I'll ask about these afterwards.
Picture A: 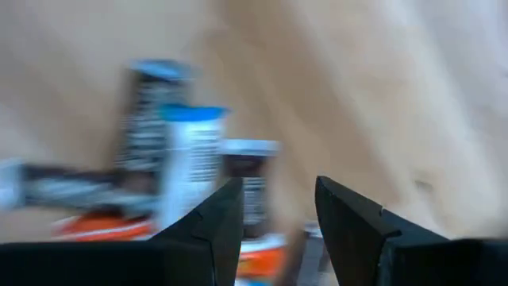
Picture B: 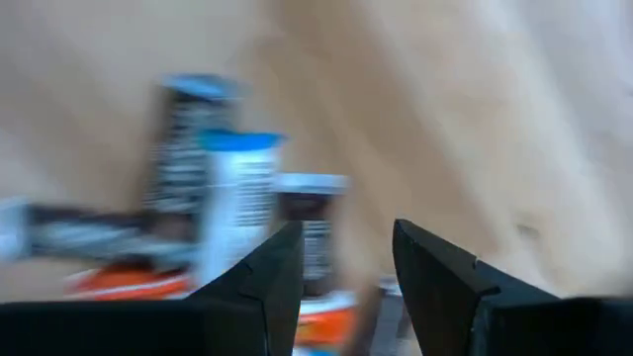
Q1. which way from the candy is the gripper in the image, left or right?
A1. Right

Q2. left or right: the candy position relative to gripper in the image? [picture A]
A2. Left

